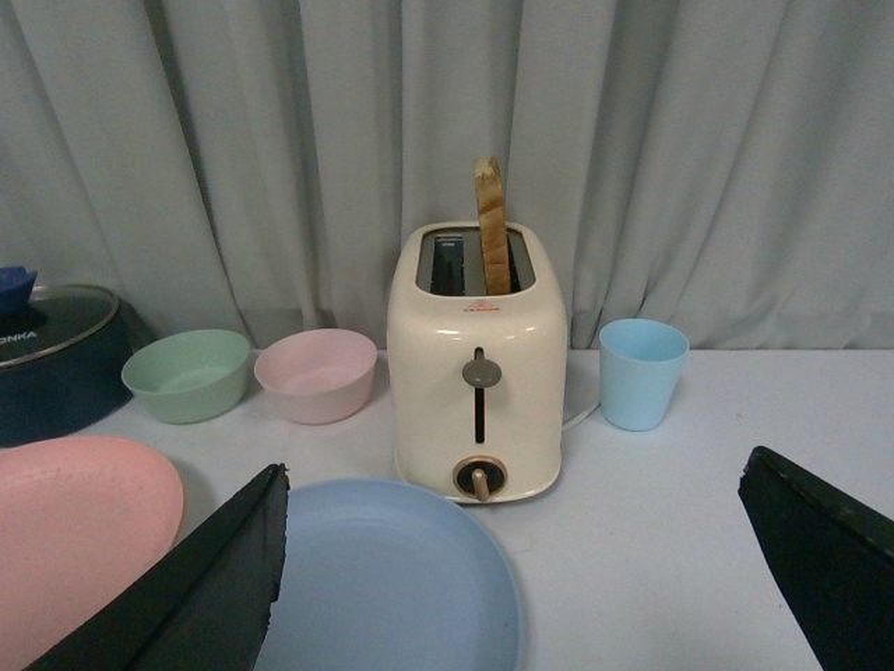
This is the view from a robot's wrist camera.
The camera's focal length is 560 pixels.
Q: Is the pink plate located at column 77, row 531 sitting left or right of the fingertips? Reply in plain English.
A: Going by the photo, left.
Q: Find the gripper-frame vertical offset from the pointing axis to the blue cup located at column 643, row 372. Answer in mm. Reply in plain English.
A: The up/down move of the end effector in its own frame that lines it up with the blue cup located at column 643, row 372 is 185 mm down.
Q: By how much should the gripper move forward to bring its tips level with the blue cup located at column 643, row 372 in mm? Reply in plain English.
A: Looks like 315 mm.
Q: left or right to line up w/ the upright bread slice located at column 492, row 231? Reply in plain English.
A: I'd say right.
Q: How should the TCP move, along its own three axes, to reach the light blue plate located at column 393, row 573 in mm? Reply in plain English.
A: 46 mm to the left, 258 mm down and 174 mm forward from the fingertips.
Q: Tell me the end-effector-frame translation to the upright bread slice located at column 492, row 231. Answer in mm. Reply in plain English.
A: Measured from the fingertips in the gripper frame, the upright bread slice located at column 492, row 231 lies 24 mm to the right, 67 mm down and 327 mm forward.
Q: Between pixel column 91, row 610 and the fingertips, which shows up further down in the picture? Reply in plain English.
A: Pixel column 91, row 610 is further down in the picture.
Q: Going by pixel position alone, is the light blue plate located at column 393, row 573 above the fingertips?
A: No.
